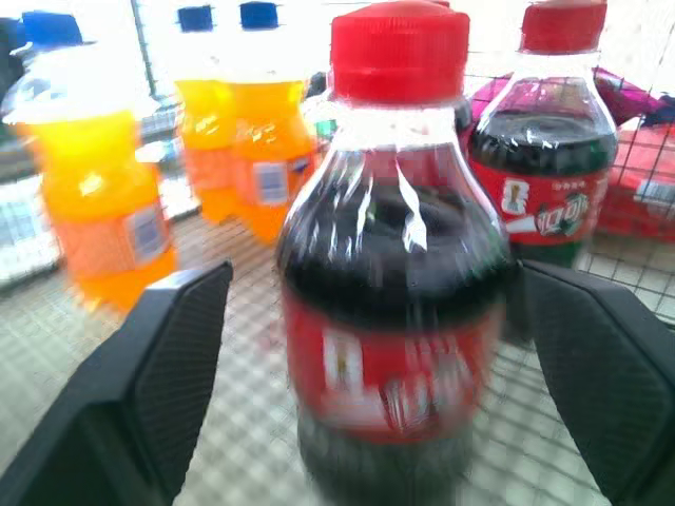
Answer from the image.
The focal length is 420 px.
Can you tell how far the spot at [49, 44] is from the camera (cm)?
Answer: 18.8
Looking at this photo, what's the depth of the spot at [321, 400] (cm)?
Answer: 11.5
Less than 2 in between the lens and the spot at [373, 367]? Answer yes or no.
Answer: No
